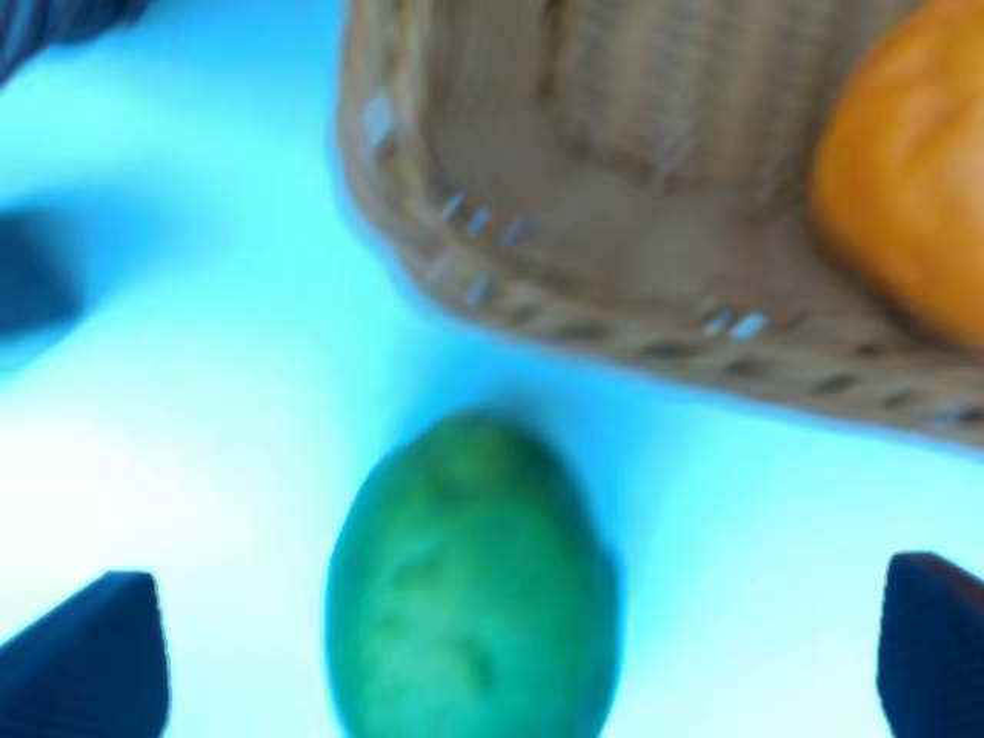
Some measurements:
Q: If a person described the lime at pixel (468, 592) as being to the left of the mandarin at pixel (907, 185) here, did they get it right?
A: Yes
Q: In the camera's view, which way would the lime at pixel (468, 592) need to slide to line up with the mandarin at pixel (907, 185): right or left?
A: Right
